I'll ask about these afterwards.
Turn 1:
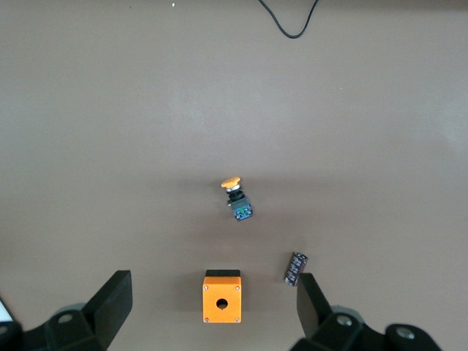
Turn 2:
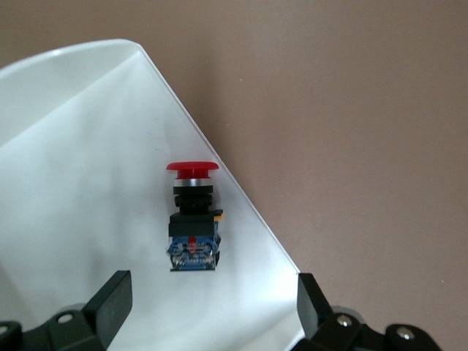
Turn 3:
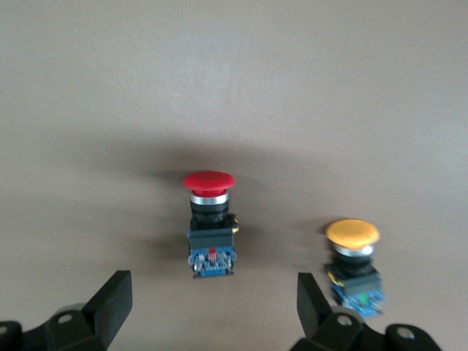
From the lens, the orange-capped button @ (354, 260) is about 22.8 centimetres away.
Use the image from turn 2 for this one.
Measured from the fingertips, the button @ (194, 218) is 5.5 centimetres away.
